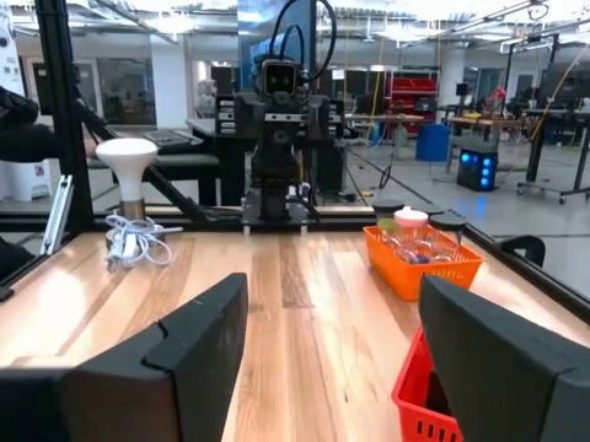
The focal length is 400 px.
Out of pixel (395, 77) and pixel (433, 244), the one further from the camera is pixel (395, 77).
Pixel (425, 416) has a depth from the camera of 0.26 m.
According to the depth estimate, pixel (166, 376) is 0.06 m from the camera.
